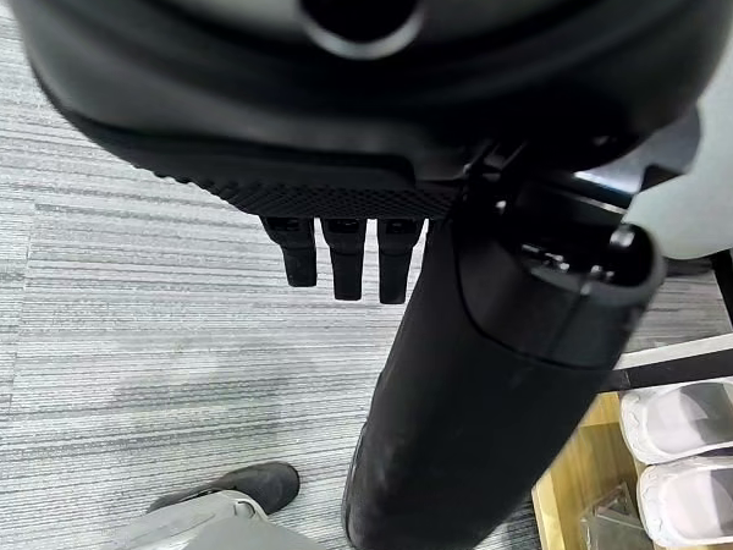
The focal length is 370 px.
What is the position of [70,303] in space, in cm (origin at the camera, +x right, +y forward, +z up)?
(-39.0, 51.2, -3.8)

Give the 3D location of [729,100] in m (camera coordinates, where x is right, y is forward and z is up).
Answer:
(0.484, 0.477, 0.232)

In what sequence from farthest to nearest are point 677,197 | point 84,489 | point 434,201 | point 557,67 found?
point 677,197, point 84,489, point 434,201, point 557,67

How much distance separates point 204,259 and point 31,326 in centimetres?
22.0

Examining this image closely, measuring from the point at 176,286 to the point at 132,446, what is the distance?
215 mm

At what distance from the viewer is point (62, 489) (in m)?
0.45

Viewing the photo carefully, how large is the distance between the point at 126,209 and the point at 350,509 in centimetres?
60.8

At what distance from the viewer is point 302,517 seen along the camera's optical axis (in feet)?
1.69

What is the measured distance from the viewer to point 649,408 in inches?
15.28

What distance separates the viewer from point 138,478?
18.81 inches

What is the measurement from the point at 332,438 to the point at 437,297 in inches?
21.73

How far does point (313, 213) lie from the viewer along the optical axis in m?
0.09

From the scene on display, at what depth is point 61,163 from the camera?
56.2 centimetres

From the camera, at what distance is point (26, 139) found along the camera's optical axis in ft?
1.83

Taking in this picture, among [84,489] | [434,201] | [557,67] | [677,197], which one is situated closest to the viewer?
[557,67]

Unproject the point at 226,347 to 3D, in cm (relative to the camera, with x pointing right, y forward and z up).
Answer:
(-20.2, 55.0, -10.6)

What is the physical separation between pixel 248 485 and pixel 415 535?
489 millimetres

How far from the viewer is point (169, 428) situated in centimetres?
50.2

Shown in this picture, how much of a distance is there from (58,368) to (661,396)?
0.72m

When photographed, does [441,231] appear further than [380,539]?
No

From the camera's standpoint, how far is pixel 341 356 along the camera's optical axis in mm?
594

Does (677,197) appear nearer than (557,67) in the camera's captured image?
No

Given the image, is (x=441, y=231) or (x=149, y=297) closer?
(x=441, y=231)
